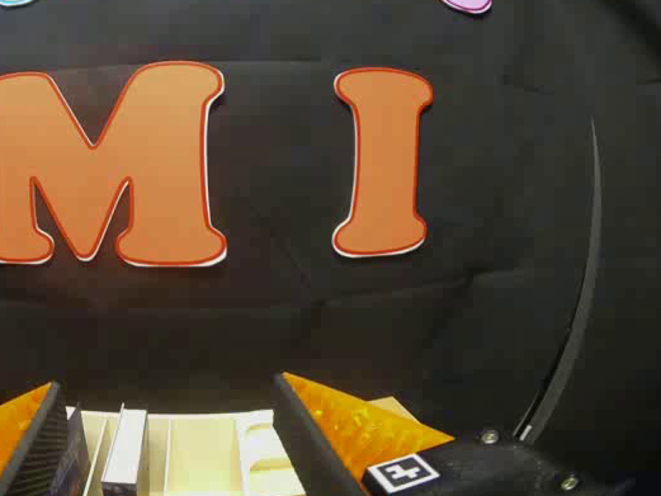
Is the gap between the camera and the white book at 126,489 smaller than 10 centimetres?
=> no
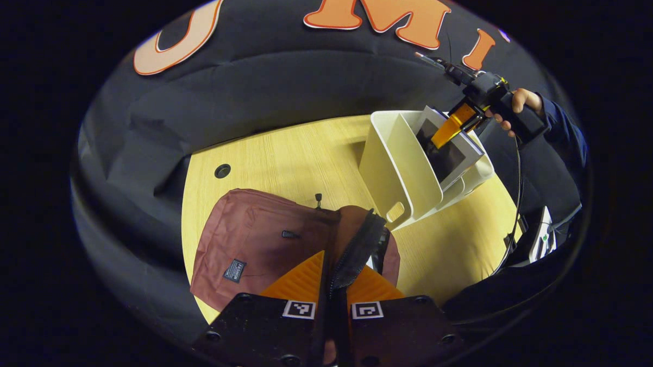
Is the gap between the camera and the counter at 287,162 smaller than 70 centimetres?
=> yes
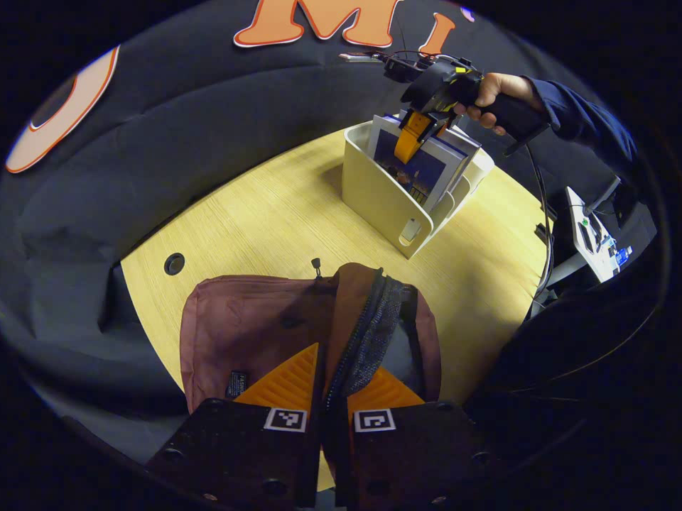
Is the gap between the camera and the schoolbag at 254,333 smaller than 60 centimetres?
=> yes
